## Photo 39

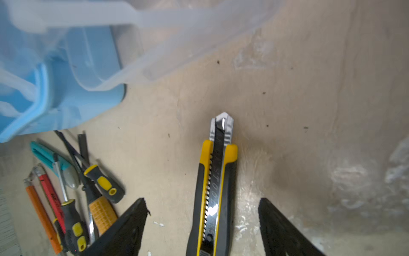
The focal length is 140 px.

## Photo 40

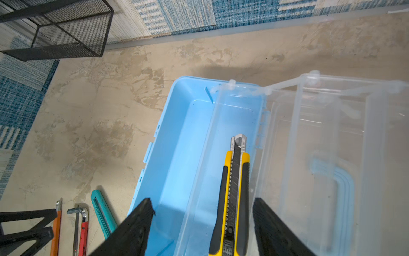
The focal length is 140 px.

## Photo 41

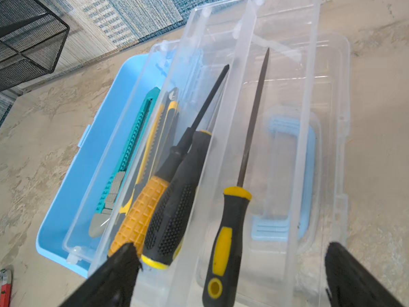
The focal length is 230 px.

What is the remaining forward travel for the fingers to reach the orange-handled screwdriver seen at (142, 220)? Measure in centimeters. 4.6
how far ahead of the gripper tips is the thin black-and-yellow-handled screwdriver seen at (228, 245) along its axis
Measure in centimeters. 2.4
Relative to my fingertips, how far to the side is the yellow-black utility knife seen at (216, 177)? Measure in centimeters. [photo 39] 1.4 to the right
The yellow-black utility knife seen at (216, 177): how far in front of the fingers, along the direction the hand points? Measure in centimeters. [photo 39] 2.8
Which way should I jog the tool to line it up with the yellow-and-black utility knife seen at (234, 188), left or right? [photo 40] right
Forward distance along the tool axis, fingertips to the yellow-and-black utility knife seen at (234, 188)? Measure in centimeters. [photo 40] 5.7
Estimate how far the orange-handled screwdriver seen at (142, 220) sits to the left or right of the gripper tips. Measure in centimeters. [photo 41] 5.5 to the left
